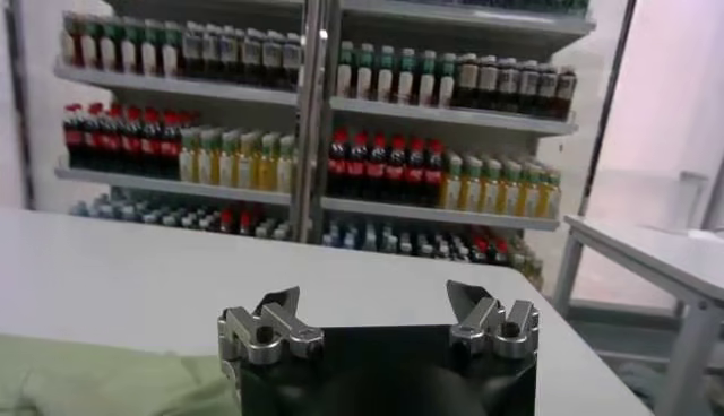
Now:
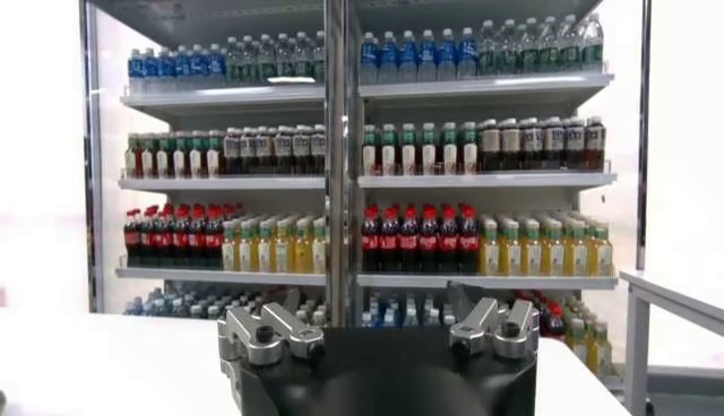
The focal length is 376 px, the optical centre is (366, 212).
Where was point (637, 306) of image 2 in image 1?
[573, 248]
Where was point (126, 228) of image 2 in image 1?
[65, 125]
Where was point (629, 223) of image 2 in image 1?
[579, 172]
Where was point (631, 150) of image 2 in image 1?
[596, 105]
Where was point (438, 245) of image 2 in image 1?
[404, 176]
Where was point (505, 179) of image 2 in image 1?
[476, 117]
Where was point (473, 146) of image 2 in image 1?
[450, 80]
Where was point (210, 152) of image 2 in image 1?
[167, 48]
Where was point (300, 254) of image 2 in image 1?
[263, 172]
